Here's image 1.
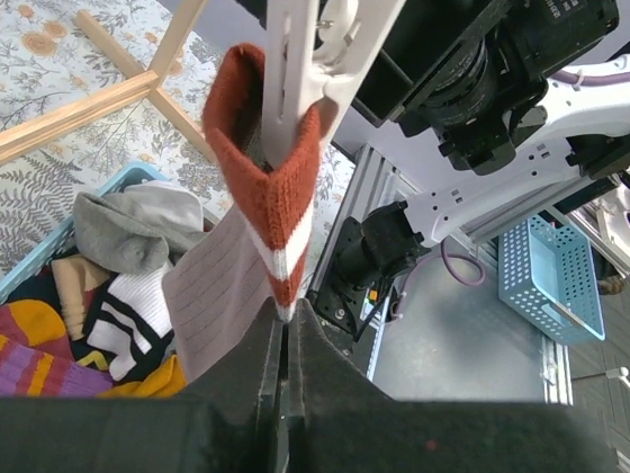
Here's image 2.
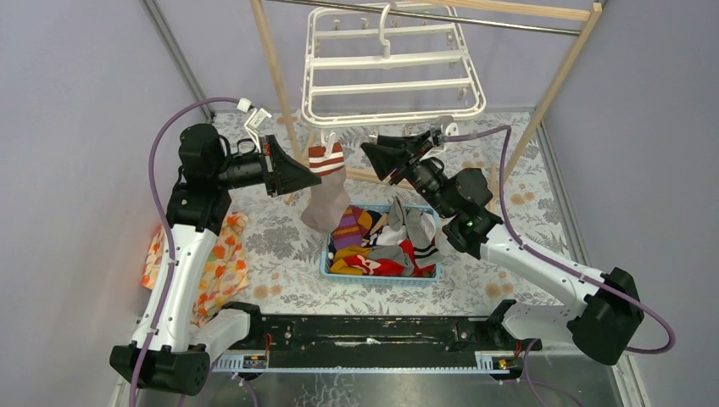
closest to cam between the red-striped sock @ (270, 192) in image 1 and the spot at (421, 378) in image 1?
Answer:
red-striped sock @ (270, 192) in image 1
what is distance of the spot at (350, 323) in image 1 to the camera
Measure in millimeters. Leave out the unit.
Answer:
671
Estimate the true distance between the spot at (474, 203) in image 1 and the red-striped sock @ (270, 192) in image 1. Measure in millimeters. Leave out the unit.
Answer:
532
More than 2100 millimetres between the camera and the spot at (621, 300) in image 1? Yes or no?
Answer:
yes
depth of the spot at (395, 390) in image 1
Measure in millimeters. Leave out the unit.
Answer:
679
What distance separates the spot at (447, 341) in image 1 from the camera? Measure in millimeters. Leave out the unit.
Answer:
801
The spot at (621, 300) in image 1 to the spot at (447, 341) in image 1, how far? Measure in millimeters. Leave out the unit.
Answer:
3294
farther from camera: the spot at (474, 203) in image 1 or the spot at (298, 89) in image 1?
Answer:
spot at (474, 203) in image 1
